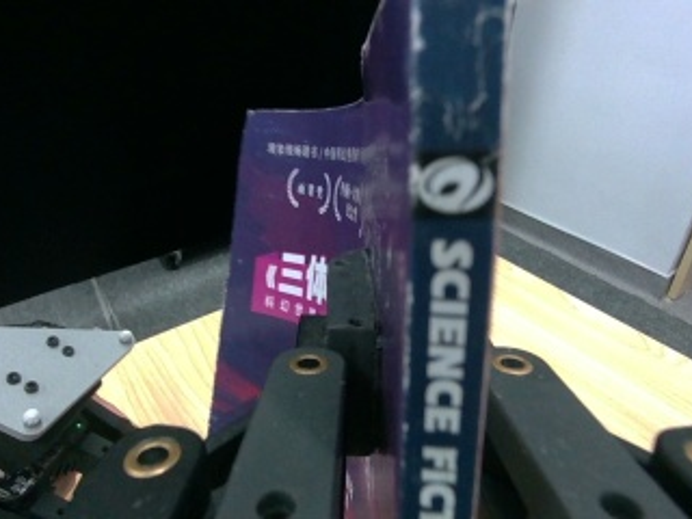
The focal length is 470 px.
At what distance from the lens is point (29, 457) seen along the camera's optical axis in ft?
0.635

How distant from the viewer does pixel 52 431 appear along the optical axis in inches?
7.99

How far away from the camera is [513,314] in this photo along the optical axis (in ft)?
1.536

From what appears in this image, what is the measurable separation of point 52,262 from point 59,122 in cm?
40.7

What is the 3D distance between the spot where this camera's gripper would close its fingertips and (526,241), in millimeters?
1776

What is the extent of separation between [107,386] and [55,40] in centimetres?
96.2

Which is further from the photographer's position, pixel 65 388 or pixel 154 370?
pixel 154 370

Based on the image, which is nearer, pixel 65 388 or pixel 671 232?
pixel 65 388

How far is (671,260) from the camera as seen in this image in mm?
1389

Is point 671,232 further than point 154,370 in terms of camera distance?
Yes

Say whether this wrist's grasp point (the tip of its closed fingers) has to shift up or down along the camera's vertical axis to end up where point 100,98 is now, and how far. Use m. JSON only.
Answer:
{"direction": "up", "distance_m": 0.401}

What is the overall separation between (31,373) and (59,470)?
0.062 meters

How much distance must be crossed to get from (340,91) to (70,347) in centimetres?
144.8

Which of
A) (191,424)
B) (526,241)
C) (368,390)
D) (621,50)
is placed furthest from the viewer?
(526,241)

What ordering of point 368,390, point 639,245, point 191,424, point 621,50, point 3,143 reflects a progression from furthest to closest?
point 639,245, point 621,50, point 3,143, point 191,424, point 368,390

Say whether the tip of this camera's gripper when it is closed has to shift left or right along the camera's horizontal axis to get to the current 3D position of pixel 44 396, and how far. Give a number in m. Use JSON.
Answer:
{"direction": "left", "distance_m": 0.122}

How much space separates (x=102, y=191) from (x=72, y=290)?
1.548ft

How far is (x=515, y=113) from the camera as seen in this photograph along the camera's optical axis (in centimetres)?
163.1

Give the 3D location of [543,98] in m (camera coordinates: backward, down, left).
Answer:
(-1.524, -0.524, -0.643)

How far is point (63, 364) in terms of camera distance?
0.188 metres

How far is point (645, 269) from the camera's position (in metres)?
1.458

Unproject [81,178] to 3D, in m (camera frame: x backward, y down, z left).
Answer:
(-1.217, -0.212, 0.692)

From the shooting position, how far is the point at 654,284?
1453mm

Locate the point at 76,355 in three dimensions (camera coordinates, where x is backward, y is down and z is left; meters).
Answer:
(-0.193, 0.040, 0.112)

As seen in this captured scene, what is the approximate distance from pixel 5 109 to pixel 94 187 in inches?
10.55

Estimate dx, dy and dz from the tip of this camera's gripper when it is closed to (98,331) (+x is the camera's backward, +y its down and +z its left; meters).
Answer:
(-0.093, 0.025, 0.117)

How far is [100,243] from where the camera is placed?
4.426 feet
